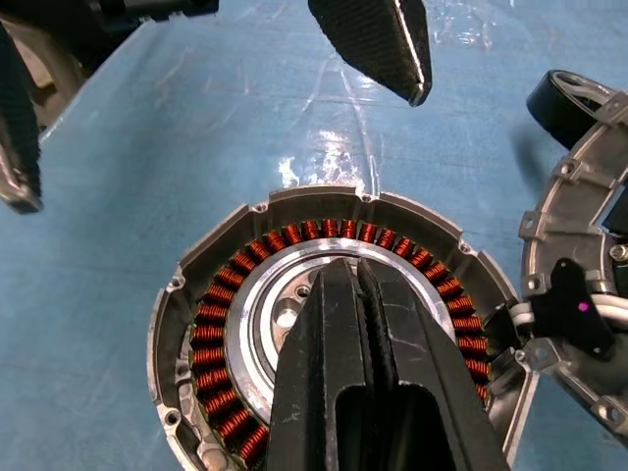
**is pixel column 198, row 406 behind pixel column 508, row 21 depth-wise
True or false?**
false

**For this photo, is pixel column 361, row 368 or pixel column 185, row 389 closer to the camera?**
pixel column 361, row 368

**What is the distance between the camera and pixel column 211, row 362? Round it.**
approximately 10 cm

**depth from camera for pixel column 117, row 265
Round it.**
approximately 15 cm

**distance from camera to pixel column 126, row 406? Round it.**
approximately 11 cm

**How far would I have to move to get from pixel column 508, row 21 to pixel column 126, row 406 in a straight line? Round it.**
approximately 33 cm

